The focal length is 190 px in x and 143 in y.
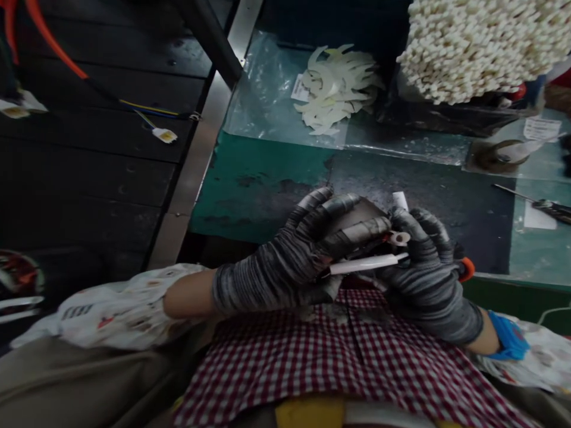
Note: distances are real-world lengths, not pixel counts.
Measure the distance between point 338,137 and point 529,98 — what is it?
0.846ft

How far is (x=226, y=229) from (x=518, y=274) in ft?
1.54

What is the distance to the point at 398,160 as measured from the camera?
0.917 ft

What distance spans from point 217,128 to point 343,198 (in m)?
0.28

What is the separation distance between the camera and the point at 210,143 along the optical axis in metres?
0.33

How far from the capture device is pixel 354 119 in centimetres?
29.3

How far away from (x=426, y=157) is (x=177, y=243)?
448mm

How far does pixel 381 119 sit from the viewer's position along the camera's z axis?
28.0 cm

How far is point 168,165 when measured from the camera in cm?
35.0

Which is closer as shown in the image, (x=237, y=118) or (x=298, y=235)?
(x=298, y=235)

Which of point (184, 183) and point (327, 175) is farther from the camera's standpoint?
point (184, 183)

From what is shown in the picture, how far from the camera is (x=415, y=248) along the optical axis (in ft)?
0.50

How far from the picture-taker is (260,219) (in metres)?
0.31

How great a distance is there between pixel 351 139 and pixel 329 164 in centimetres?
6.5

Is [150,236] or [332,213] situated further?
[150,236]

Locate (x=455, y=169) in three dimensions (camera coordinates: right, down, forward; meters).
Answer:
(0.275, -0.096, 0.262)

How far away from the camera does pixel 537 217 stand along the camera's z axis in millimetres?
236

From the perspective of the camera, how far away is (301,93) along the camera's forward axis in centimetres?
31.3

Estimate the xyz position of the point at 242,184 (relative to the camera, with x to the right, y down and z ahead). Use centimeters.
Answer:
(-6.5, -6.4, 31.8)

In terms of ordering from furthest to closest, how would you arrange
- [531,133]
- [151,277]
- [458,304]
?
[531,133], [151,277], [458,304]

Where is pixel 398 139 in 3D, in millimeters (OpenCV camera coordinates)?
(185, -161, 279)

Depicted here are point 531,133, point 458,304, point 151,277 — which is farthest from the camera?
point 531,133

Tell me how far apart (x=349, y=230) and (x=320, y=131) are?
0.818 ft
